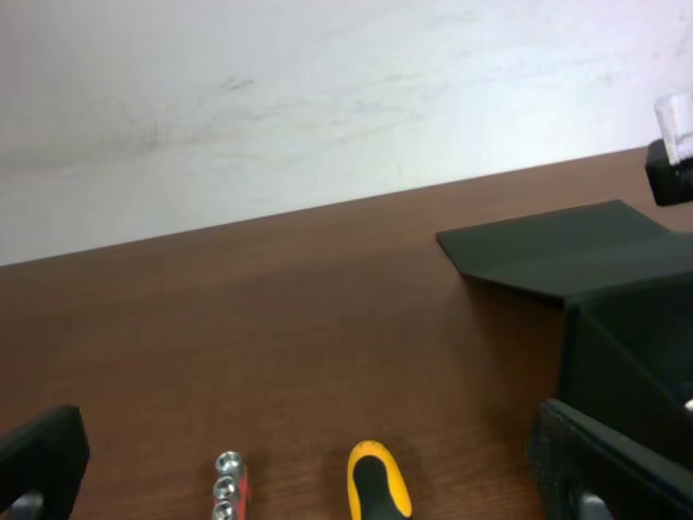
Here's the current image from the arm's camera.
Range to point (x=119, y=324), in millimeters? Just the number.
444
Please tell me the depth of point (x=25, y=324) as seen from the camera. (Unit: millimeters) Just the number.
464
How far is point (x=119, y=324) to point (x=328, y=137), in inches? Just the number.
13.0
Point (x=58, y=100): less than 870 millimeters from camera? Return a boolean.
true
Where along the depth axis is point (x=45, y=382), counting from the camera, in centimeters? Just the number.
37.9
